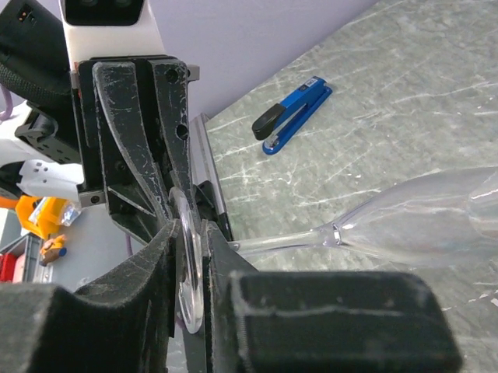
* **tool tip to the blue stapler:** 44.8 cm
